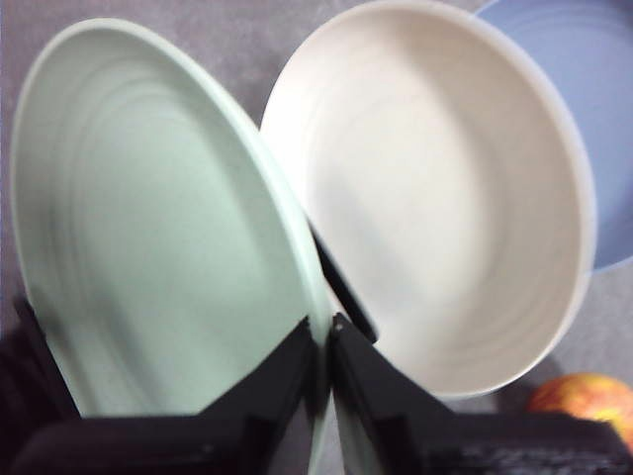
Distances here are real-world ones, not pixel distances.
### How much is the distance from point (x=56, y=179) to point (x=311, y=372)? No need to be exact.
0.16 m

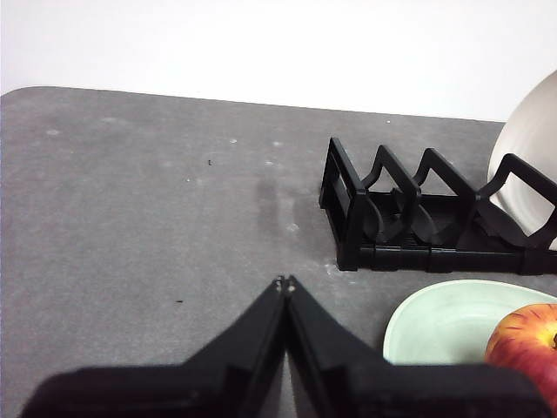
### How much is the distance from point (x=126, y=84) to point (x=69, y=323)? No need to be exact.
0.55 m

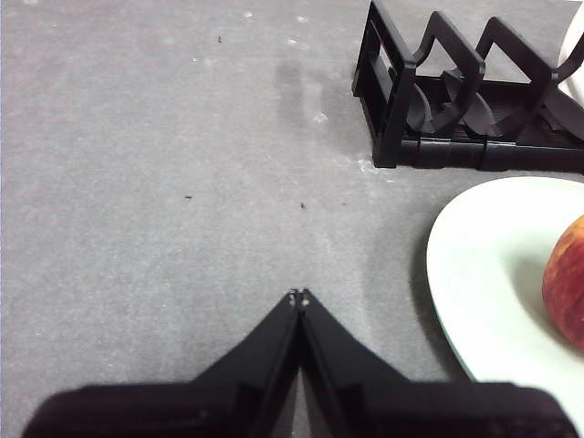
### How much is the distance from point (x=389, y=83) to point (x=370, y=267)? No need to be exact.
0.16 m

